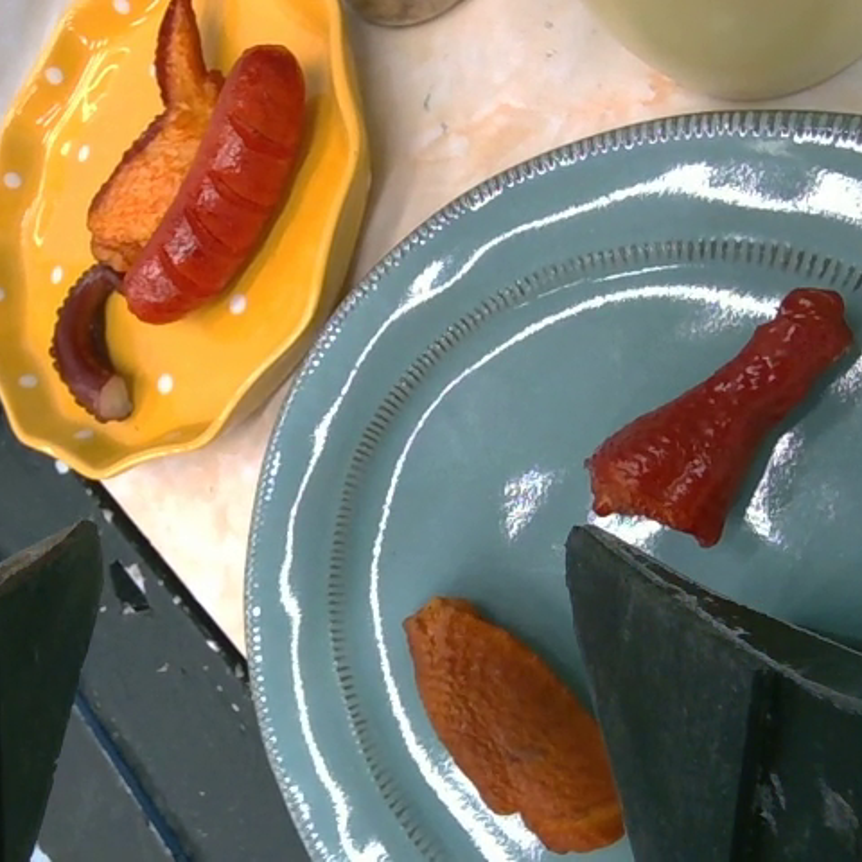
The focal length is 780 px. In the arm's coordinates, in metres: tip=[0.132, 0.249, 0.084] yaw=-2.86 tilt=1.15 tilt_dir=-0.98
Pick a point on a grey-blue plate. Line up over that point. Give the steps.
Grey-blue plate: at (453, 413)
Spot straight below the gripper: (479, 554)
Gap right in the picture: about -0.005 m
Gap up in the picture: about 0.038 m
Picture right, in the arm's axes = (cos(yaw), sin(yaw)) = (cos(-2.86), sin(-2.86)) = (-0.961, -0.278)
Picture up, in the arm's axes = (-sin(yaw), cos(yaw)) = (0.278, -0.961)
Move = gap right * picture right + gap up * picture up = -0.005 * (-0.961, -0.278) + 0.038 * (0.278, -0.961) = (0.015, -0.035) m
New position = tip + move = (0.132, 0.249) + (0.015, -0.035) = (0.147, 0.214) m
Length of the move = sqrt(0.015^2 + (-0.035)^2) = 0.038 m
Lined up to begin with (within 0.02 m)? 0.038 >= 0.02, so no
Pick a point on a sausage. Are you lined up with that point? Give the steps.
Sausage: at (219, 180)
Spot straight below the gripper: (479, 554)
Gap right in the picture: about -0.067 m
Gap up in the picture: about 0.113 m
Picture right, in the arm's axes = (cos(yaw), sin(yaw)) = (cos(-2.86), sin(-2.86)) = (-0.961, -0.278)
Picture up, in the arm's axes = (-sin(yaw), cos(yaw)) = (0.278, -0.961)
Move = gap right * picture right + gap up * picture up = -0.067 * (-0.961, -0.278) + 0.113 * (0.278, -0.961) = (0.096, -0.090) m
New position = tip + move = (0.132, 0.249) + (0.096, -0.090) = (0.228, 0.159) m
Length of the move = sqrt(0.096^2 + (-0.090)^2) = 0.132 m
Lined up (within 0.02 m)? 0.132 >= 0.02, so no
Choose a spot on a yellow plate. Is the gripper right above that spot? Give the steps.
Yellow plate: at (40, 162)
Spot straight below the gripper: (479, 554)
Gap right in the picture: about -0.192 m
Gap up in the picture: about 0.169 m
Picture right, in the arm's axes = (cos(yaw), sin(yaw)) = (cos(-2.86), sin(-2.86)) = (-0.961, -0.278)
Picture up, in the arm's axes = (-sin(yaw), cos(yaw)) = (0.278, -0.961)
Move = gap right * picture right + gap up * picture up = -0.192 * (-0.961, -0.278) + 0.169 * (0.278, -0.961) = (0.231, -0.109) m
New position = tip + move = (0.132, 0.249) + (0.231, -0.109) = (0.363, 0.140) m
Length of the move = sqrt(0.231^2 + (-0.109)^2) = 0.255 m
Lined up (within 0.02 m)? 0.255 >= 0.02, so no
